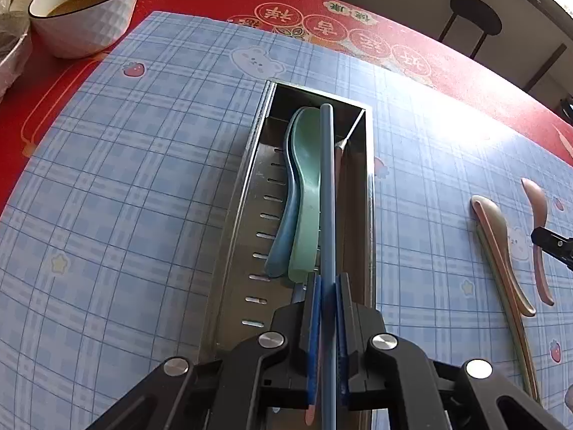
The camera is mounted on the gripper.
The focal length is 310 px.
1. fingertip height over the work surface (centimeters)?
8.2 cm
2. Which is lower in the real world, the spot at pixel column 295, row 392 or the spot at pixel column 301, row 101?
The spot at pixel column 301, row 101
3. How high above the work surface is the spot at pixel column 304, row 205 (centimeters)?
2.4 cm
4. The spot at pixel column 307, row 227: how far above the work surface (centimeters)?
2.3 cm
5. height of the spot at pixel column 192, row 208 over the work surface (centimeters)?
0.0 cm
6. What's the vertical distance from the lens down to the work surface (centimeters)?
20.5 cm
